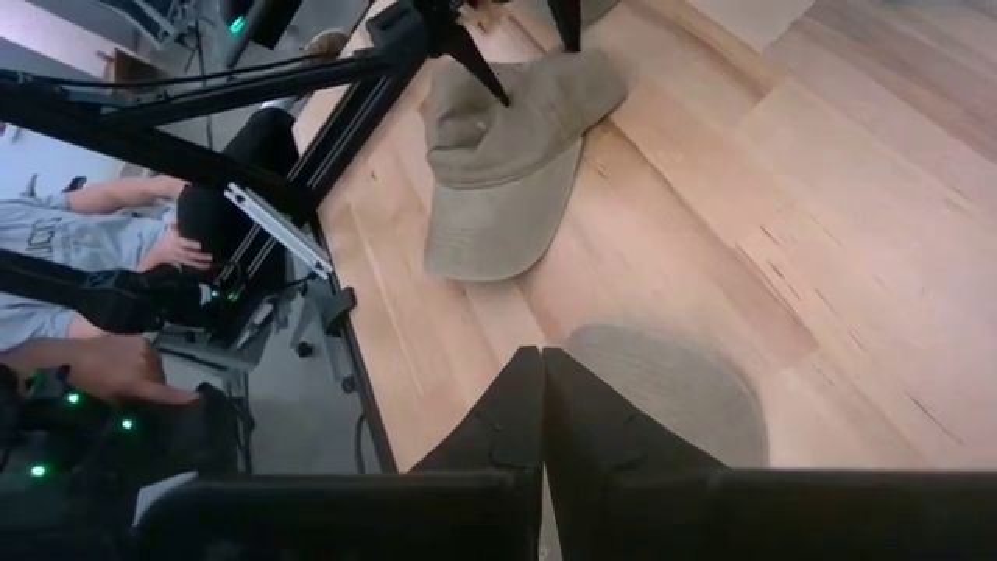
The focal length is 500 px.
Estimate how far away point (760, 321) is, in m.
0.289
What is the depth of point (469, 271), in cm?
40.0
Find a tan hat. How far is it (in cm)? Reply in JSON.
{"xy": [679, 384], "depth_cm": 27.5}
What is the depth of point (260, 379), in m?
2.469
